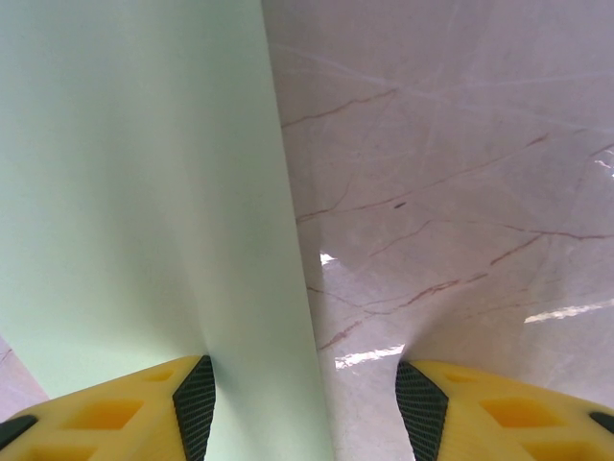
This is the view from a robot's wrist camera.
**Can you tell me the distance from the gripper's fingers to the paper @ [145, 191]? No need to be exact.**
Roughly 0.06m.

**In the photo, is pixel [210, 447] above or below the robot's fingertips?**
Below.

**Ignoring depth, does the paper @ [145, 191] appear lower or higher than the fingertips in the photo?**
Higher.

